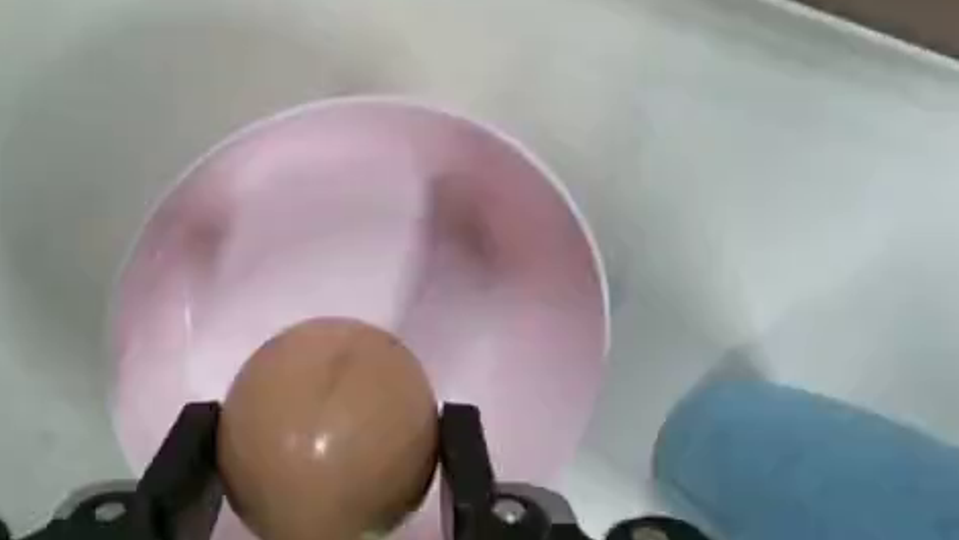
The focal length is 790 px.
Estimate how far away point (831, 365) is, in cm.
25.8
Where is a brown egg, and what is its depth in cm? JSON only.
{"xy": [328, 410], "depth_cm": 13.2}
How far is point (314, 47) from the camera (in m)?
0.209
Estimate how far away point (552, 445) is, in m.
0.205
